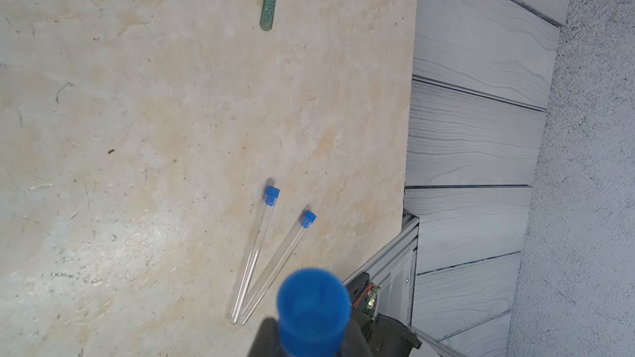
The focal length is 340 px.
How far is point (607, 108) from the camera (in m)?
0.52
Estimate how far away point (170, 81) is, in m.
0.30
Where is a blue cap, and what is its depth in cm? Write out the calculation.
Location: (315, 343)
Endpoints: (279, 318), (350, 312)
Size in the image = sqrt((350 - 279)**2 + (318 - 312)**2) = 71 px
Actual size ~ 1.5 cm
Depth = focal length * actual size / size in the image = 340 * 1.5 / 71 = 7.2 cm
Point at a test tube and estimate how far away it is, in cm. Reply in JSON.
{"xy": [298, 229], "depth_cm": 47.7}
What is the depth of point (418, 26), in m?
0.68
